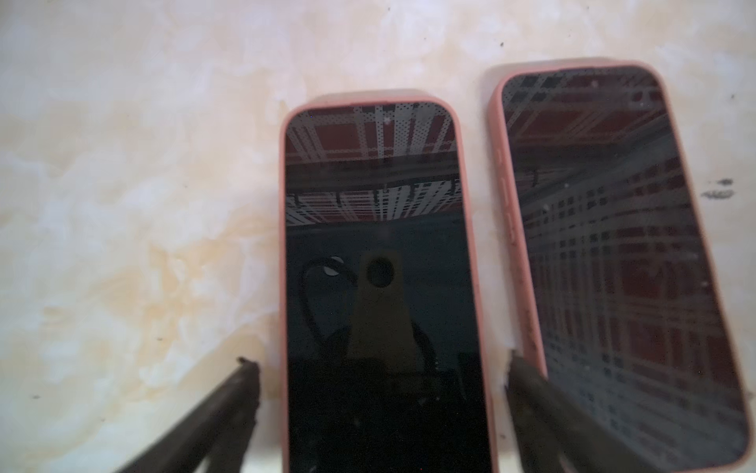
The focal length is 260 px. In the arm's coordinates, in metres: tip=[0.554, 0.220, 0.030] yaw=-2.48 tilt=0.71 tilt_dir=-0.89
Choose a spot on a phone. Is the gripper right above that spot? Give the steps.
Phone: pixel (387, 403)
Spot straight below the gripper: (380, 381)
Error right in the image ≈ 0.002 m
Error up in the image ≈ -0.007 m
Image right, in the arm's axes = (cos(yaw), sin(yaw)) = (cos(-2.48), sin(-2.48)) = (-0.789, -0.614)
Image up, in the arm's axes = (-sin(yaw), cos(yaw)) = (0.614, -0.789)
Move = error right × image right + error up × image up = 0.002 × (-0.789, -0.614) + (-0.007) × (0.614, -0.789) = (-0.006, 0.004) m
Goal = tip + move = (0.554, 0.220) + (-0.006, 0.004) = (0.548, 0.224) m
Distance to move = √((-0.006)² + 0.004²) = 0.007 m
Lined up (within 0.02 m)? 0.007 < 0.02, so yes
